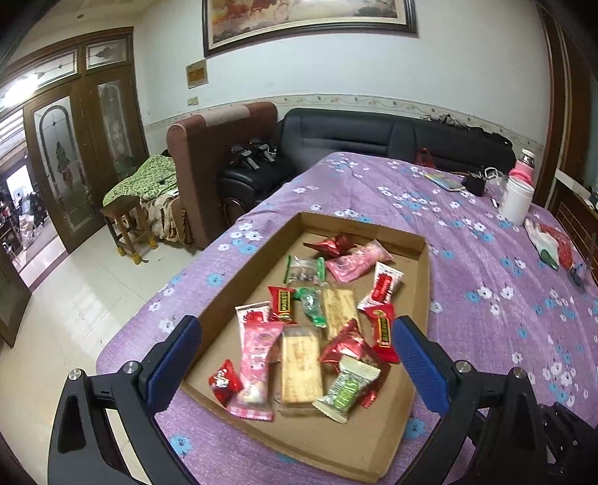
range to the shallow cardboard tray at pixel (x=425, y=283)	0.244 metres
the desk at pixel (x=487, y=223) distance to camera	0.389 metres
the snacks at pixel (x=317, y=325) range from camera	0.213 metres
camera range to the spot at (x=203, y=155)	1.203 metres
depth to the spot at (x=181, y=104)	2.063 metres
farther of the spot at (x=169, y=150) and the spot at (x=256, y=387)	the spot at (x=169, y=150)
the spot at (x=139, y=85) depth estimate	1.987 metres
